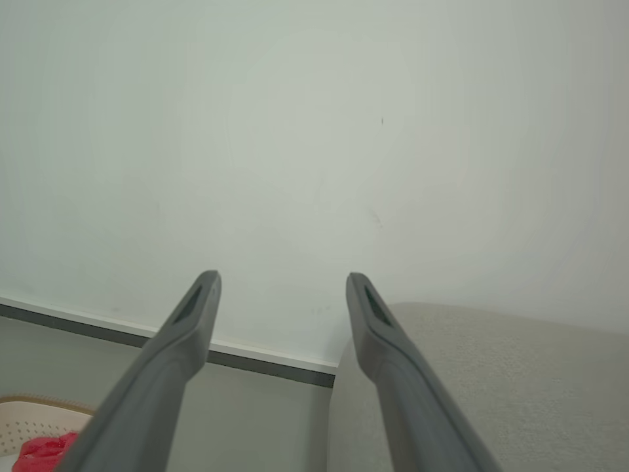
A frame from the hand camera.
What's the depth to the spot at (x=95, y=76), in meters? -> That's 0.570 m.
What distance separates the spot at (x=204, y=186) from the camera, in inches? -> It's about 24.6 in away.
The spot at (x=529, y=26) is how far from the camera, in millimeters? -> Approximately 507 mm.
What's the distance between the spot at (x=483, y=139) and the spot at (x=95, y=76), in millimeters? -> They're about 701 mm apart.
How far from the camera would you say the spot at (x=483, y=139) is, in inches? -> I'd estimate 22.2 in.
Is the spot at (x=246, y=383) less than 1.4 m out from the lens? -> Yes
